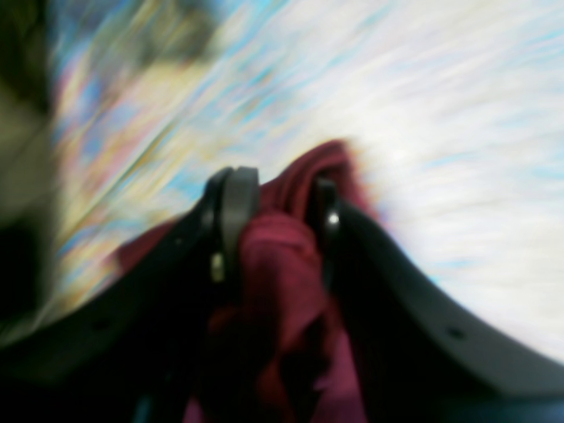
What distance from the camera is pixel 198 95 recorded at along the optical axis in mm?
242

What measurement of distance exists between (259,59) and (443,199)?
17.5 centimetres

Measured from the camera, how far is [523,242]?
0.24 meters

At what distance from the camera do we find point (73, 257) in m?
0.21

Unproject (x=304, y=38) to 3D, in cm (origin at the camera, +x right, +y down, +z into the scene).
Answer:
(1.8, -13.7, 25.6)

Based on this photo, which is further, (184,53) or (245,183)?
(184,53)

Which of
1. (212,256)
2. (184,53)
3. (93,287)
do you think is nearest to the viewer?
(212,256)

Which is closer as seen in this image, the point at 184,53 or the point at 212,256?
the point at 212,256

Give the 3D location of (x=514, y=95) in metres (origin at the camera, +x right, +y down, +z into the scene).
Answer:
(0.187, -0.093, 0.261)

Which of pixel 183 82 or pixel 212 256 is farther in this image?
pixel 183 82

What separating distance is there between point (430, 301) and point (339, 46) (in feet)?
0.80

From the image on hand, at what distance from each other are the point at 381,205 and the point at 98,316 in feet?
0.69

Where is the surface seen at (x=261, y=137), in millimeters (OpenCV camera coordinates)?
(-16, -55, 240)

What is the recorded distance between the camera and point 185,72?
244 millimetres

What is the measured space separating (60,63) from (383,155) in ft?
0.83

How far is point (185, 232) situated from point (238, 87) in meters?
0.19

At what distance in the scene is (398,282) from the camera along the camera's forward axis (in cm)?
6.8

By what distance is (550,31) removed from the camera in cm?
27.3

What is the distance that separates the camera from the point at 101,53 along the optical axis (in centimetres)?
24.2

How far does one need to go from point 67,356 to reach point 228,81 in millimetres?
232

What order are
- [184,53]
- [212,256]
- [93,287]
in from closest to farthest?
1. [212,256]
2. [93,287]
3. [184,53]

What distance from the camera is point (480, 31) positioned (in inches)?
10.63

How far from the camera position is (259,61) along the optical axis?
250 mm
